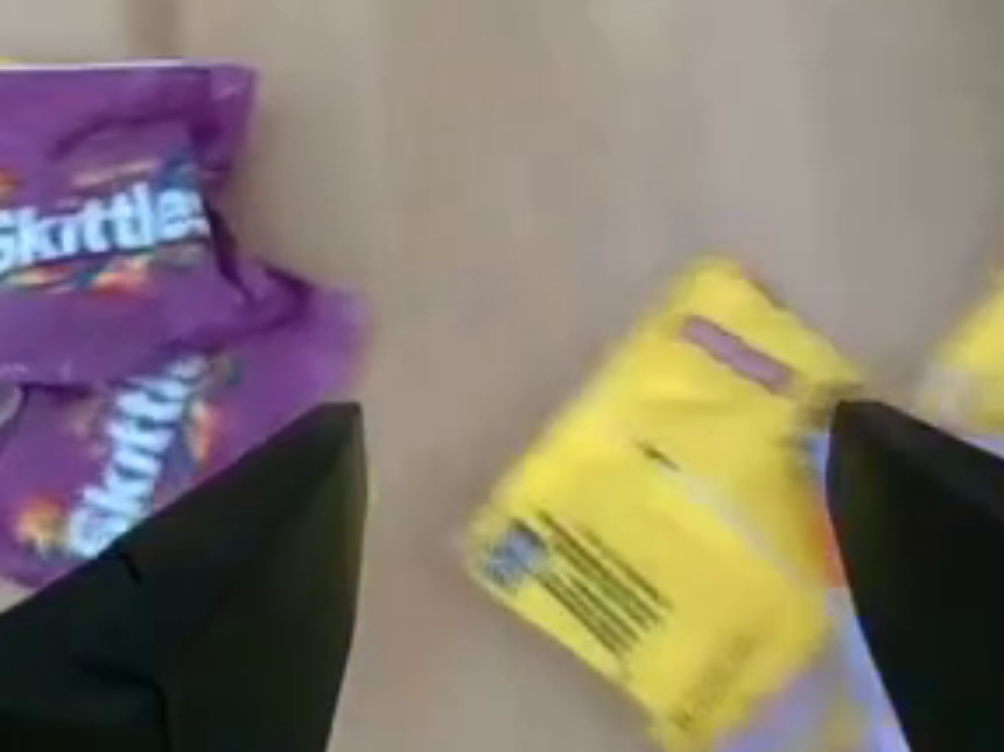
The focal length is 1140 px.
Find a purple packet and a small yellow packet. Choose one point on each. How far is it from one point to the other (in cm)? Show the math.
Purple packet: at (64, 466), depth ≈ 23.3 cm
Small yellow packet: at (648, 529), depth ≈ 22.0 cm
Offset across the image ≈ 11.9 cm
Depth offset = 23.3 − 22.0 = 1.3 cm
Total distance = √(offset across the image² + depth offset²) = √(11.9² + 1.3²) = 12.0 cm
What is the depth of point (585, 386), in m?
0.238
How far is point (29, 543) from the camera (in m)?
0.230
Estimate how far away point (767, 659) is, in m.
0.217
